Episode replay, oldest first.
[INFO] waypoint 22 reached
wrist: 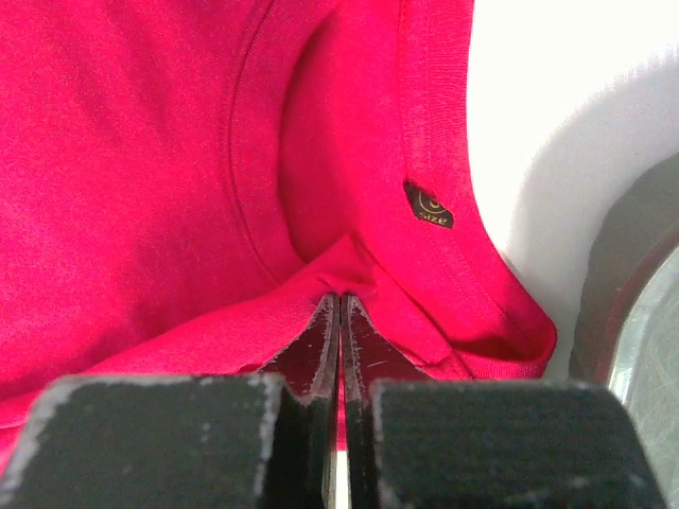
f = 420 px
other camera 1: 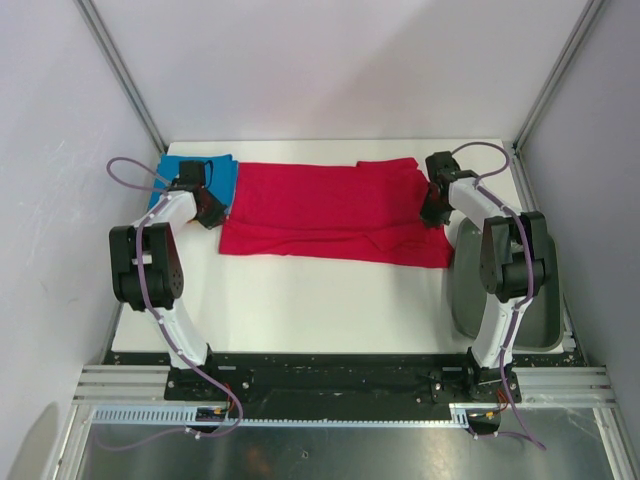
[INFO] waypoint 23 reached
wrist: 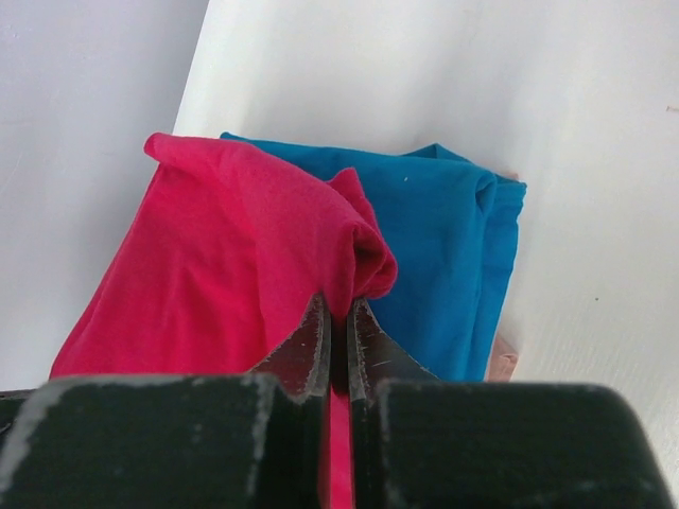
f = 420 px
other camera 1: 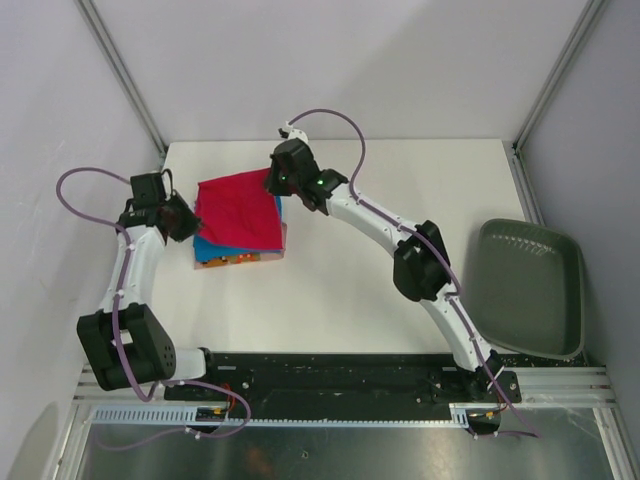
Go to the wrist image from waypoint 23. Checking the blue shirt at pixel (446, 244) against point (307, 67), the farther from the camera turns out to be point (307, 67).
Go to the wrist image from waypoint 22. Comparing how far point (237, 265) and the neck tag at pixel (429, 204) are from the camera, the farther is point (237, 265).
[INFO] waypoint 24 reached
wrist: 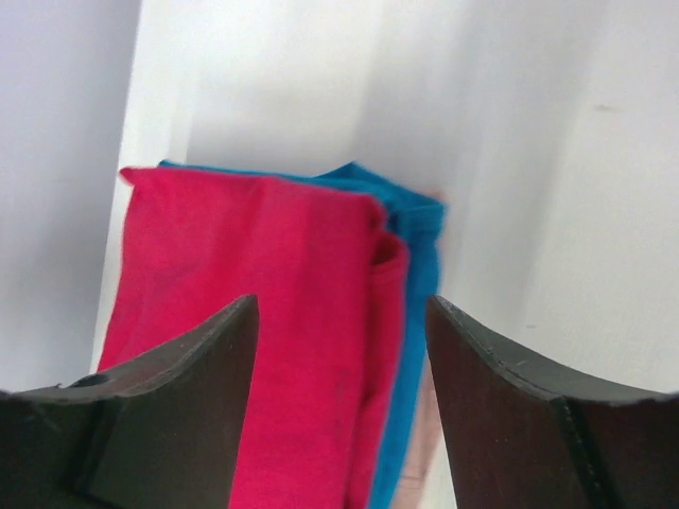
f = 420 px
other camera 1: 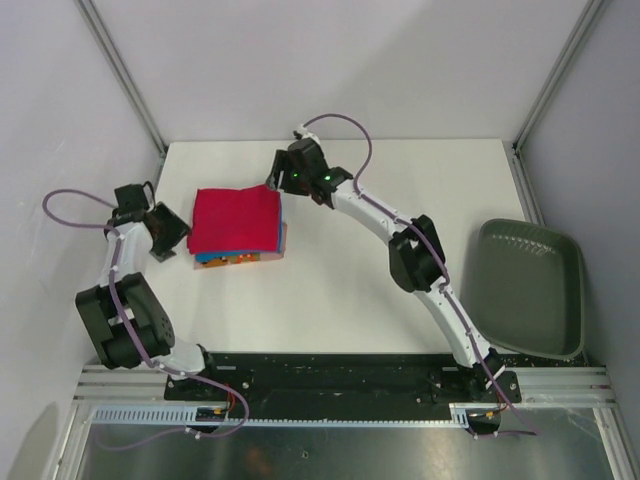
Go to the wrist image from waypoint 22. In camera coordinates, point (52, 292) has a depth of 19.4 centimeters.
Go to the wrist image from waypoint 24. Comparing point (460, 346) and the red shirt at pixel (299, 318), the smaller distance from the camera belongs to point (460, 346).
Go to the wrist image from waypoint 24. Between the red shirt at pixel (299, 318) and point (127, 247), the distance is 18.1 centimeters.
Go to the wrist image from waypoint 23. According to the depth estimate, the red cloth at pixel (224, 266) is 28.4 centimeters from the camera.
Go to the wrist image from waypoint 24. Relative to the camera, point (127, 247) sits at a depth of 32.0 centimeters.
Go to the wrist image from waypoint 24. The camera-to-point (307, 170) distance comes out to 30.4 centimeters.
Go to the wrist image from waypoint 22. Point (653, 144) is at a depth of 14.6 centimeters.
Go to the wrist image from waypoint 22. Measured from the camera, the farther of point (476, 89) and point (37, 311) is point (37, 311).
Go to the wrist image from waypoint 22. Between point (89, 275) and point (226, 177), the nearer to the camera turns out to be point (226, 177).
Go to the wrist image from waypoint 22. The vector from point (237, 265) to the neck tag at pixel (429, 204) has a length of 8.8 centimeters.
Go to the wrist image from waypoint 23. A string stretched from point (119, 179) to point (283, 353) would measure 46.2 centimeters.
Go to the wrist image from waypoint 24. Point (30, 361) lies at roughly 46.0 centimeters from the camera.
